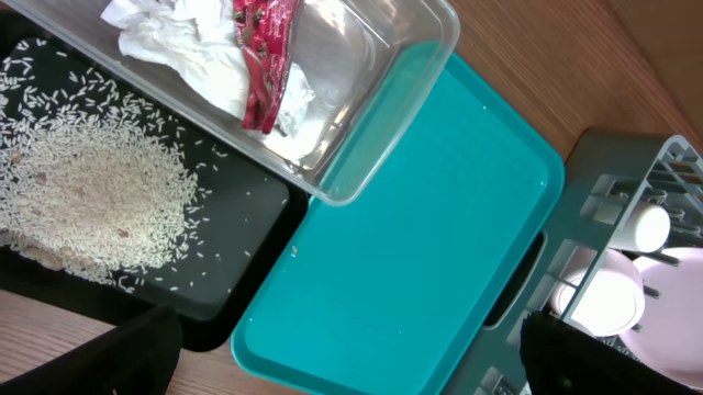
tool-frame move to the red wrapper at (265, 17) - Left 2.8in, up 3.1in, forward 9.8in
